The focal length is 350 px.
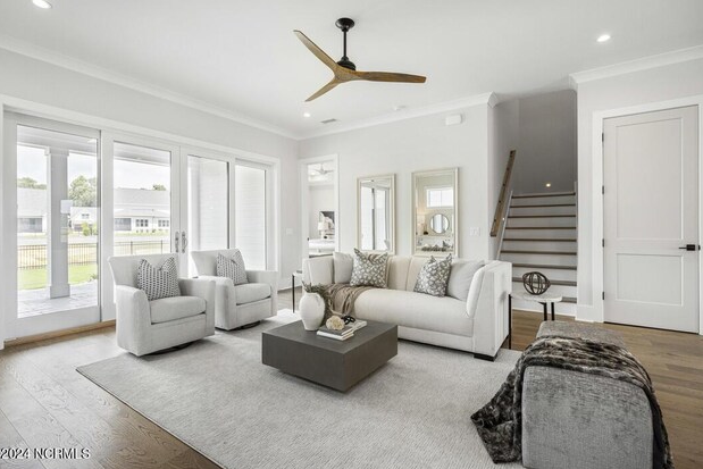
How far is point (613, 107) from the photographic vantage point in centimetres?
407

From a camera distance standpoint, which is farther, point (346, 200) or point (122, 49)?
point (346, 200)

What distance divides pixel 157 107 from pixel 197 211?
146 centimetres

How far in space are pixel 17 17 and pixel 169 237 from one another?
2.62 meters

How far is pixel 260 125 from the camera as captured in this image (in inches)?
234

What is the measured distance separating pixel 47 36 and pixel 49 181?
1.42m

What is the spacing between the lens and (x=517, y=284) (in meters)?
5.07

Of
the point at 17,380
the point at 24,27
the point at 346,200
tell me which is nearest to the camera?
the point at 17,380

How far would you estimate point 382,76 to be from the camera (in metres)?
2.92

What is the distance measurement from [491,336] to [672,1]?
3105mm

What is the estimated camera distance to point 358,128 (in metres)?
6.03

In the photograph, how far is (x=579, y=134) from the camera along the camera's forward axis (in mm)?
4298

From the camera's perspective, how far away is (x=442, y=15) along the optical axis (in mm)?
2975

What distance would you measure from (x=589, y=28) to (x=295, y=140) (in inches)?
189

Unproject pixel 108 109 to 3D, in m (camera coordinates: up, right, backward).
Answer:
(1.46, -2.83, -4.07)

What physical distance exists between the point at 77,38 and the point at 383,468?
4331mm

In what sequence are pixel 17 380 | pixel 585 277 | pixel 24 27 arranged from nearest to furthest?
pixel 17 380, pixel 24 27, pixel 585 277

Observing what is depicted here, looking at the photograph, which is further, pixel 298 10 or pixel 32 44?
pixel 32 44

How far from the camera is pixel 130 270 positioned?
3474 mm

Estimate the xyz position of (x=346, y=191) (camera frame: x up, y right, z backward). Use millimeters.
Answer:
(759, -82, -6142)

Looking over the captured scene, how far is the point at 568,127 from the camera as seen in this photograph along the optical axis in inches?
294

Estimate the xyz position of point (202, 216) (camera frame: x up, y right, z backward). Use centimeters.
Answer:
(27, -221, -518)

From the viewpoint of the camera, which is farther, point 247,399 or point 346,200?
point 346,200
